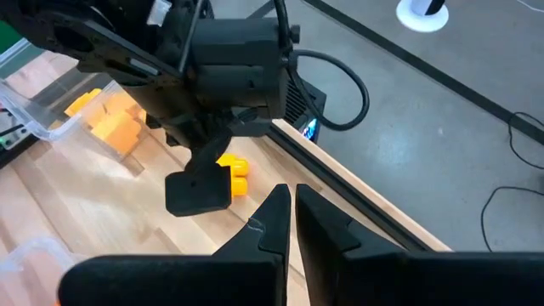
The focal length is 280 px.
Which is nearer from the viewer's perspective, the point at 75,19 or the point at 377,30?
the point at 75,19

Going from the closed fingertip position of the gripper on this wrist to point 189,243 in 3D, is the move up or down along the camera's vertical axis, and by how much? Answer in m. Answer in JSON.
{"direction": "down", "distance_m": 0.124}

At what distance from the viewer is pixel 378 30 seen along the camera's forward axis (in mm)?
1645

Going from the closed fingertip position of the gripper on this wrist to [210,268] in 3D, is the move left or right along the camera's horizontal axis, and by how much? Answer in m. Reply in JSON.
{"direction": "left", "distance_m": 0.018}

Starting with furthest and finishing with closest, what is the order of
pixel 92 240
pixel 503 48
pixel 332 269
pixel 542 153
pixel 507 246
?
pixel 503 48 > pixel 542 153 > pixel 507 246 > pixel 92 240 > pixel 332 269

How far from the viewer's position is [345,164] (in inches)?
52.29

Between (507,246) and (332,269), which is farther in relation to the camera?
(507,246)

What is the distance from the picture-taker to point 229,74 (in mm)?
188

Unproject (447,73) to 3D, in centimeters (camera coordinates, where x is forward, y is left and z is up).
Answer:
(149.6, -96.7, 42.3)

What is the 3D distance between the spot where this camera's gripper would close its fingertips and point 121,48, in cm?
12.5

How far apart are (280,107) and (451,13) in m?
1.976

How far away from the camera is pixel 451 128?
1369 millimetres

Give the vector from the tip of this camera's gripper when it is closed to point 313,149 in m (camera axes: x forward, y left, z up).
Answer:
(0.349, -0.059, 0.021)

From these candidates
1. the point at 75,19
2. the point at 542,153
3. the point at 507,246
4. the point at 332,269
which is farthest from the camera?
the point at 542,153

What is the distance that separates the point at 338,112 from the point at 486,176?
0.742m

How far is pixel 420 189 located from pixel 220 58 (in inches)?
51.91

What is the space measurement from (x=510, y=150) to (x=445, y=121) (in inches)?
12.18

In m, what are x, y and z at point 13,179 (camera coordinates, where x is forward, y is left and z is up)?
(0.485, 0.458, -0.052)

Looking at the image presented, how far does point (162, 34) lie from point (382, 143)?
1.339 m

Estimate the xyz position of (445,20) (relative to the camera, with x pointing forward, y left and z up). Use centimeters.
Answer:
(161.6, -103.6, 77.0)

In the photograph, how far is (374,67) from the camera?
60.72 inches

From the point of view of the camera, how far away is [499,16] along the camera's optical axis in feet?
5.326

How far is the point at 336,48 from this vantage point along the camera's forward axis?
161.0cm

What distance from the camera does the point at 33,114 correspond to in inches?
14.82

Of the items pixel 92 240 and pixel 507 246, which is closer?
pixel 92 240

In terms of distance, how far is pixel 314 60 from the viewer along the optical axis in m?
1.579

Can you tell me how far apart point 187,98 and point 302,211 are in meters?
0.167
